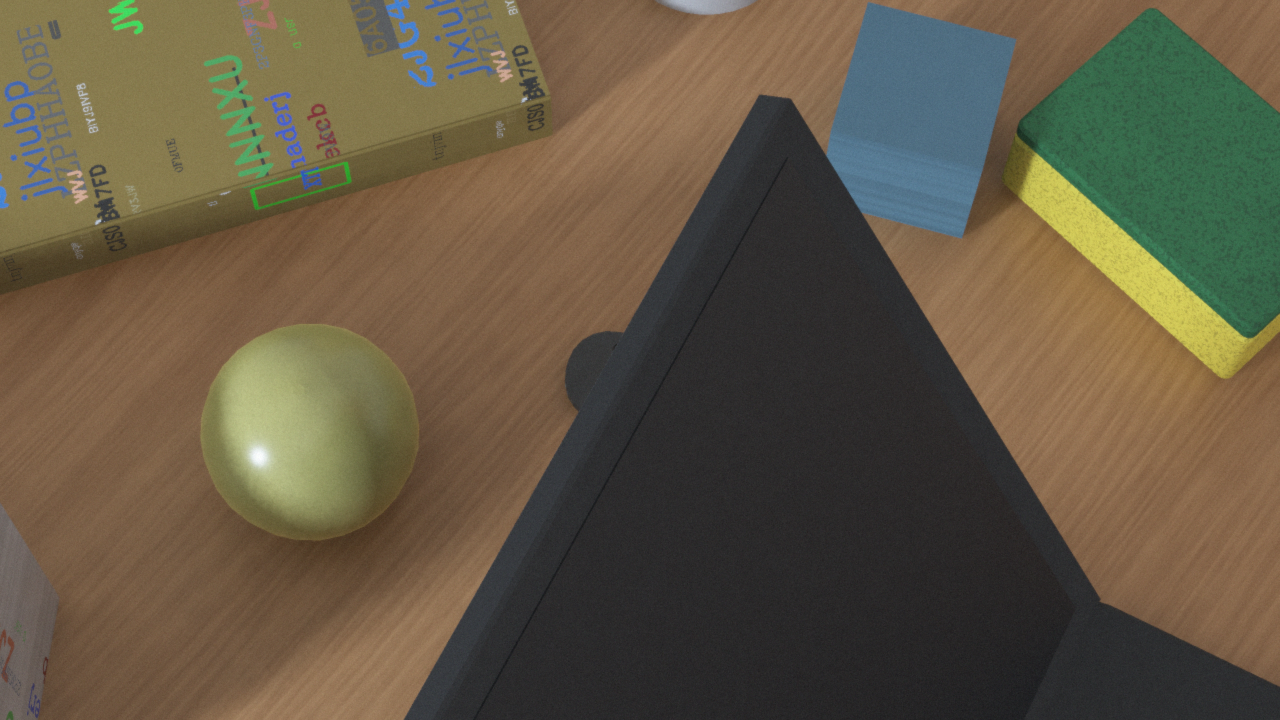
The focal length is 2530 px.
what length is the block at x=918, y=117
0.059 metres.
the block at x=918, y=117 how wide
0.042 metres.
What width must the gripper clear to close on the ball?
0.055 metres.
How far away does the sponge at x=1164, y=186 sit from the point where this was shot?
0.690 metres.
